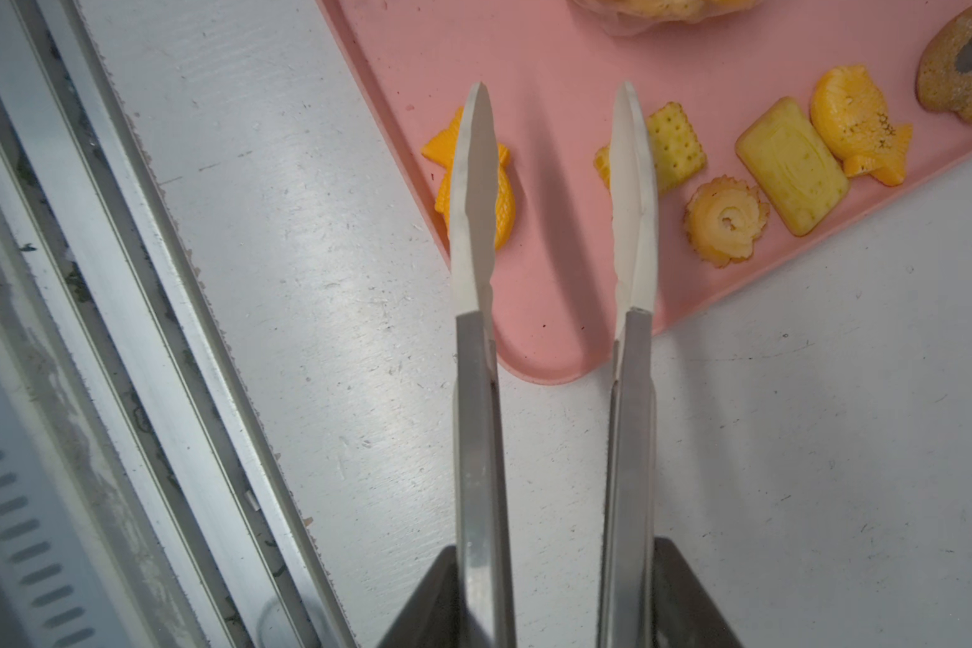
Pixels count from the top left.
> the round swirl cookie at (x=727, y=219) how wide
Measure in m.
0.038 m
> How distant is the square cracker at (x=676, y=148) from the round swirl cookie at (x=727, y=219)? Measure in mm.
Approximately 41 mm.
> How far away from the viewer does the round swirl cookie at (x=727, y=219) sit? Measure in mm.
The round swirl cookie at (x=727, y=219) sits about 206 mm away.
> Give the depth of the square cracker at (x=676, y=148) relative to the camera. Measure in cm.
That's 20.6 cm.
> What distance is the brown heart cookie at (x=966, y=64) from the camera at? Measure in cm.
Looks like 21.5 cm.
